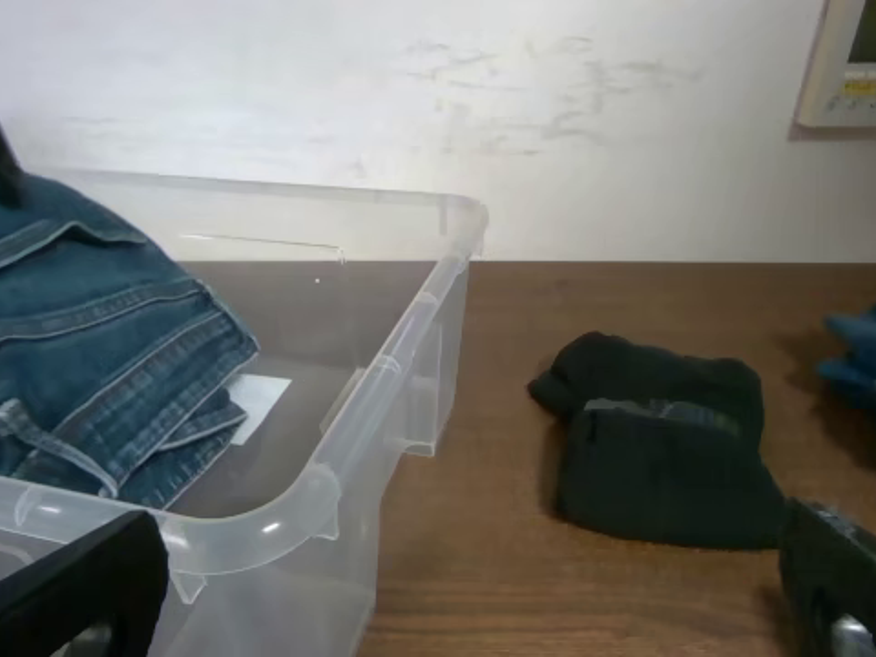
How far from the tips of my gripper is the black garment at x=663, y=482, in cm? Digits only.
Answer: 24.4
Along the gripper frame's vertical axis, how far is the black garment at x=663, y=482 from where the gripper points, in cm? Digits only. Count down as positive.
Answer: 13.0
